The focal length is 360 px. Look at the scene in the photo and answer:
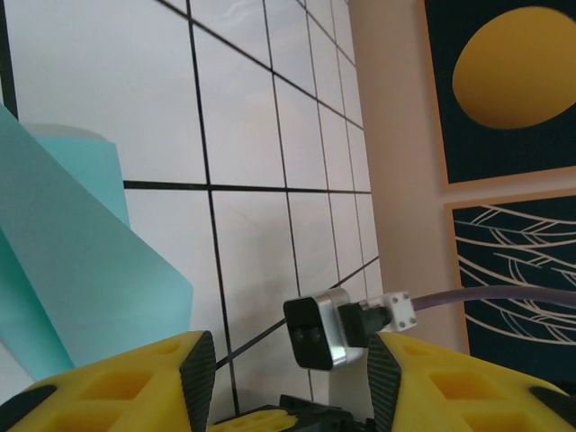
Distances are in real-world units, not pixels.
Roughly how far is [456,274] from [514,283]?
0.268 ft

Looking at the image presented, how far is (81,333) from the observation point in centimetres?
13.2

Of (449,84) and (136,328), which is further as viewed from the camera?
(449,84)

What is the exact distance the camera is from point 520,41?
52.0 cm

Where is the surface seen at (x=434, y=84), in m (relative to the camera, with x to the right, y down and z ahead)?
(0.238, -0.215, 0.568)

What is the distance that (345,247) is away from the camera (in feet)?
1.372

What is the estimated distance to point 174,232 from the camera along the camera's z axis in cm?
18.0

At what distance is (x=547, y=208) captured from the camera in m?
0.517

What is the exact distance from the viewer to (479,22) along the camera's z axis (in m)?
0.541

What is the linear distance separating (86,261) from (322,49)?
0.379m

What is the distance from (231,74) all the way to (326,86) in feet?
0.677

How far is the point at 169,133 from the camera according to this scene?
18.4 centimetres

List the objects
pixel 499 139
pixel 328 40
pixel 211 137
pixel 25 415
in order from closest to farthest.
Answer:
1. pixel 25 415
2. pixel 211 137
3. pixel 328 40
4. pixel 499 139

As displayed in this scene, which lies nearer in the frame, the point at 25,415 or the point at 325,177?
the point at 25,415

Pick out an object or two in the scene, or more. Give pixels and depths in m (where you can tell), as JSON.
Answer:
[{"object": "purple cable", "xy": [504, 295]}, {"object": "small black-and-silver box", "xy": [317, 331], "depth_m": 0.195}]

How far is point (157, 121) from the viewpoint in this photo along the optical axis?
0.177 m

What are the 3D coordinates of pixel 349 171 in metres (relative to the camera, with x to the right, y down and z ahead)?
(0.083, -0.061, 0.467)

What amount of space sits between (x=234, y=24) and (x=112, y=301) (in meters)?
0.205
